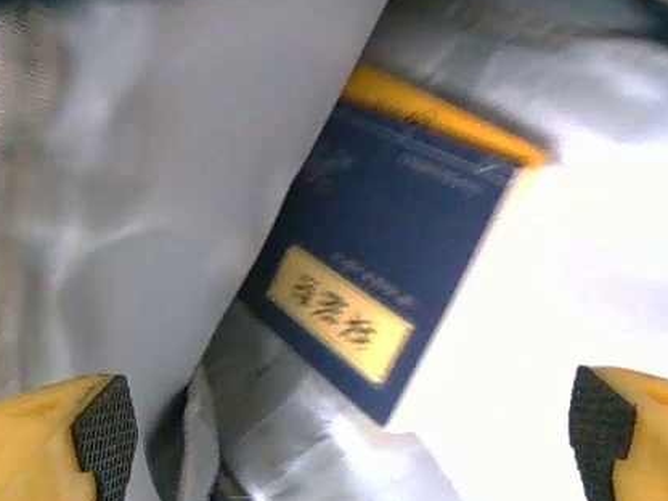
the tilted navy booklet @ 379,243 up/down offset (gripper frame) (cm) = down 9.1
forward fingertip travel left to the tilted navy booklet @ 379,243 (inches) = 7.4
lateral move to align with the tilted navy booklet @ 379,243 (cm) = right 1.8
